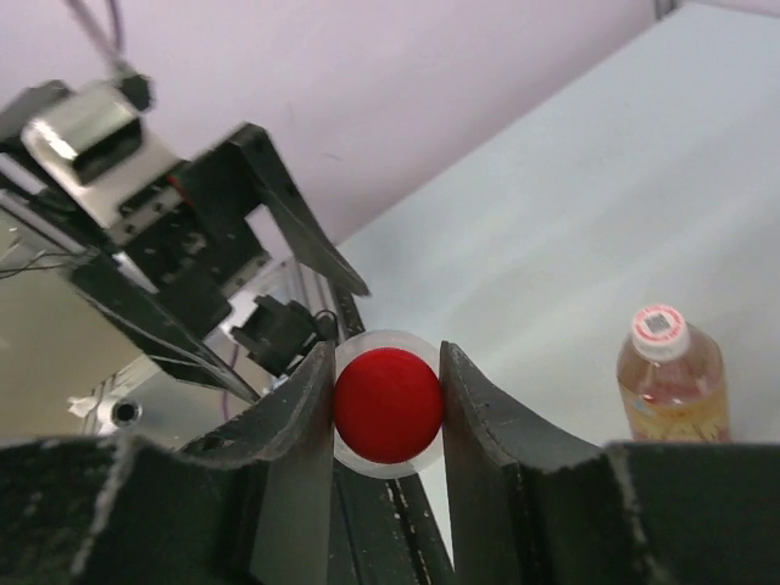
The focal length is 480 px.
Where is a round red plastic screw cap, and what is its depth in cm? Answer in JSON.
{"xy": [388, 408], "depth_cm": 12.9}
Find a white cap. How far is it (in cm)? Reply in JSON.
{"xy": [659, 328], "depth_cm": 27.9}
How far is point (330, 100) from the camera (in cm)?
74.8
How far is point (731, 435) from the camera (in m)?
0.38
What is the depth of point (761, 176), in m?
0.51
